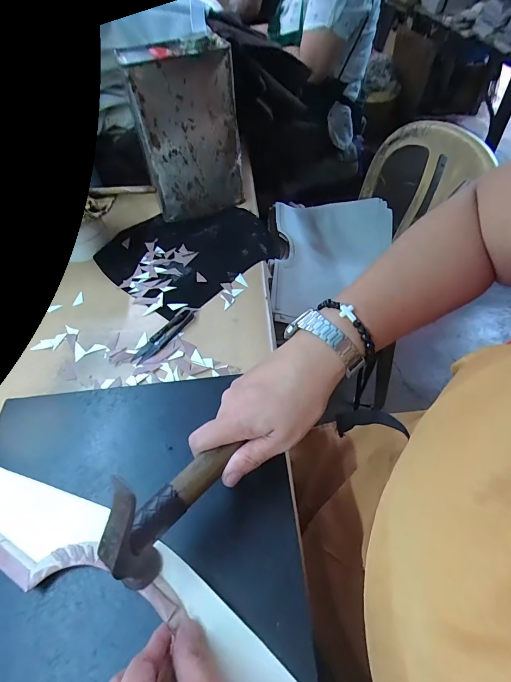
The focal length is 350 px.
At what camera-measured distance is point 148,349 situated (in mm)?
442

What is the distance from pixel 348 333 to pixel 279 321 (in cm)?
50.1

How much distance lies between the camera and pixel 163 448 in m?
0.340

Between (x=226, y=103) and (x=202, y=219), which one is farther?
(x=202, y=219)

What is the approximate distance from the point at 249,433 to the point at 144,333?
0.831 ft

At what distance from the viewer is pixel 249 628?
24.7 centimetres

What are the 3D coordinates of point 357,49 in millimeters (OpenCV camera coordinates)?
(281, -799, 958)

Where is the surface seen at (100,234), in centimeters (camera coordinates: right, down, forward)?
(-25.3, -17.4, 57.0)

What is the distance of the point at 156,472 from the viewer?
12.80 inches

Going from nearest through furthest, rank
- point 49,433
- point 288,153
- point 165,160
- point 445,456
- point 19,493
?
1. point 445,456
2. point 19,493
3. point 49,433
4. point 165,160
5. point 288,153

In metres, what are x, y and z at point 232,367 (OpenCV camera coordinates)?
(-0.028, 0.032, 0.416)

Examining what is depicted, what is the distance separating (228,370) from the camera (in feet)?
1.358

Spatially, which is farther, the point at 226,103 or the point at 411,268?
the point at 226,103

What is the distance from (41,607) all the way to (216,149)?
59.6cm

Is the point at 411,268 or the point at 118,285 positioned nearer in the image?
the point at 411,268

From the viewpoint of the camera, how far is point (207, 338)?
1.471 ft

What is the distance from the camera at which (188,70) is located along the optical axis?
48.4 cm

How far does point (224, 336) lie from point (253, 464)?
0.678ft

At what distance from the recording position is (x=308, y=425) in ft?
0.889

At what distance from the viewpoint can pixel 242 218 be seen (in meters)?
0.612

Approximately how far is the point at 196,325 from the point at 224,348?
56 mm

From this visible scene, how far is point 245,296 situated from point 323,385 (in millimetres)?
251

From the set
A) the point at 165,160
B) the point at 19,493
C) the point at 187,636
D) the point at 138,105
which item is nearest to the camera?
the point at 187,636
